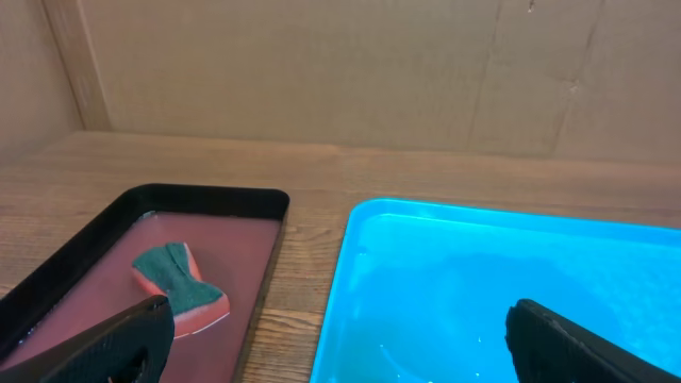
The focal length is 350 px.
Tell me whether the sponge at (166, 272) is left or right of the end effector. From what I can see, left.
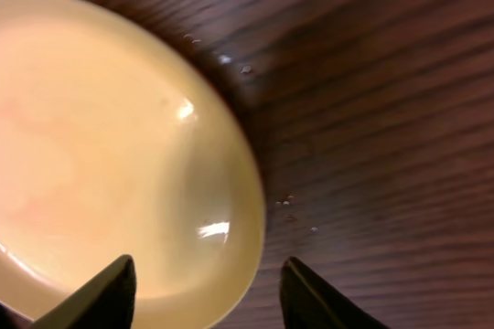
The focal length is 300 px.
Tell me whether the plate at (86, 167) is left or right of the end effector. From what I can see, left.
